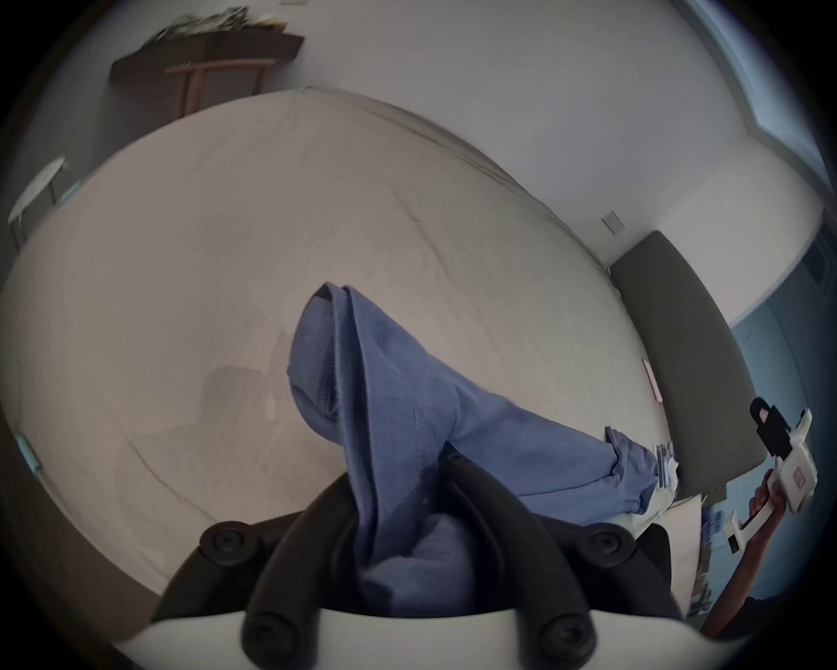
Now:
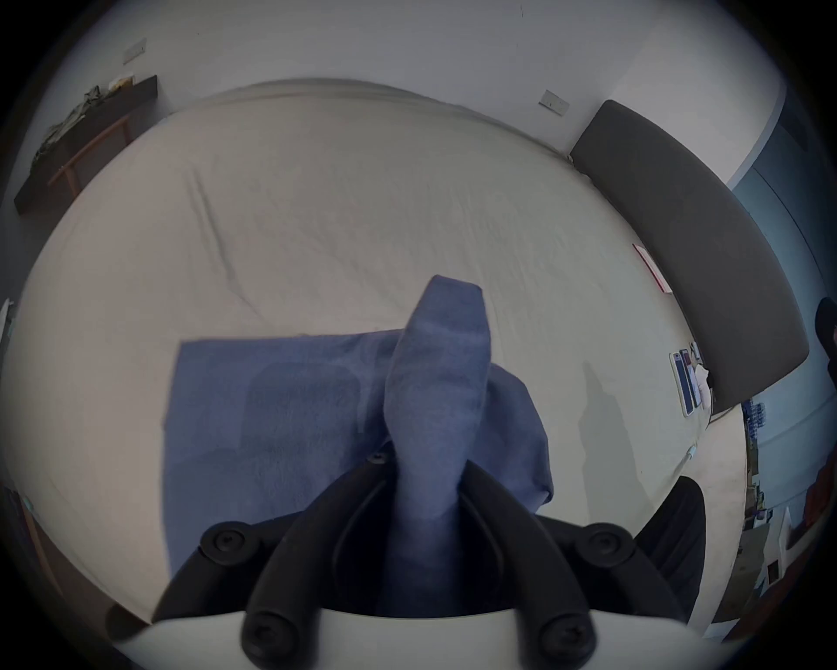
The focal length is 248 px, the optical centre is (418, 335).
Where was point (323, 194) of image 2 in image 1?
[512, 287]
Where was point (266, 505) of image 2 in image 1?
[524, 483]
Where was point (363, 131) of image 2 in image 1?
[507, 225]
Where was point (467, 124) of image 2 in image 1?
[553, 232]
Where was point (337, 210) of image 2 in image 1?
[523, 305]
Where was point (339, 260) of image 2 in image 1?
[534, 345]
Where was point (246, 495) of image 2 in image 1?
[517, 477]
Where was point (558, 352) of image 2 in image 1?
[606, 425]
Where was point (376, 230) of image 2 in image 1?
[543, 330]
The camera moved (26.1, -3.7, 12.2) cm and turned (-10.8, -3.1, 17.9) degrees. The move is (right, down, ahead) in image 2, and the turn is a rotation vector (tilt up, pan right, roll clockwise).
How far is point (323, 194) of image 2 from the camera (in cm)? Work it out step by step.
Same point in image 1: (512, 287)
Lens distortion: too large to triangulate
Depth: about 26.1 cm
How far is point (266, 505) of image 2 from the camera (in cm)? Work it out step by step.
Same point in image 1: (524, 483)
Lens distortion: too large to triangulate
Depth: about 11.5 cm
